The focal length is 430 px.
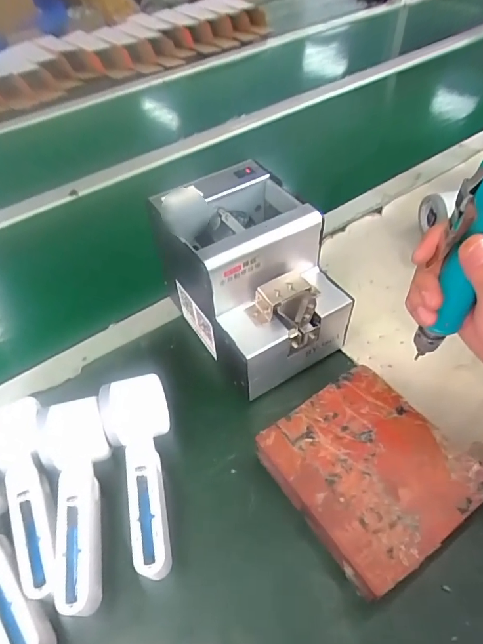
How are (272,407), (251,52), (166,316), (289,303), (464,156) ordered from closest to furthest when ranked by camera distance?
(289,303), (272,407), (166,316), (464,156), (251,52)

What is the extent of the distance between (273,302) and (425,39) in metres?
1.491

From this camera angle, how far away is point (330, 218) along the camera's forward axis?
0.619 meters

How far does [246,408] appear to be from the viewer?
424 mm

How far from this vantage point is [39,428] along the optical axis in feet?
1.227

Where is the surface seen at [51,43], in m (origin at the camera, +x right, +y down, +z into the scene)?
(-0.475, -0.696, 1.066)

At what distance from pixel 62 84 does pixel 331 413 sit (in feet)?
3.436

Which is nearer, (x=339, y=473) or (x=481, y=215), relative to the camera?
(x=481, y=215)

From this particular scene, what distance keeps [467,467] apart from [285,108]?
74.1cm

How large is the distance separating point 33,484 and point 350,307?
31.5cm

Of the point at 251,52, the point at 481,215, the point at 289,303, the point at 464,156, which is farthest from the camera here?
the point at 251,52

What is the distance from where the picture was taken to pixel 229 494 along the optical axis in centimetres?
37.0

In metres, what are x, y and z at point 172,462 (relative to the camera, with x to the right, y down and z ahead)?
(-0.062, 0.127, 0.386)

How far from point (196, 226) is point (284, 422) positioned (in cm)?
21.2

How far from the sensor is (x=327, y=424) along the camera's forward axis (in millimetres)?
366

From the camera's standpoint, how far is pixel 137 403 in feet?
1.288

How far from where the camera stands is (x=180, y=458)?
390mm

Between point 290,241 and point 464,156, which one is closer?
point 290,241

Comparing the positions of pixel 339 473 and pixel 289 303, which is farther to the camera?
pixel 289 303

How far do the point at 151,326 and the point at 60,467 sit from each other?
0.645 ft

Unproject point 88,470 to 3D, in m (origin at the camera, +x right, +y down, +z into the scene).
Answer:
(-0.131, 0.127, 0.365)

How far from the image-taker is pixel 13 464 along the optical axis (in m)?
0.356

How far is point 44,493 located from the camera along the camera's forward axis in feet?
1.127
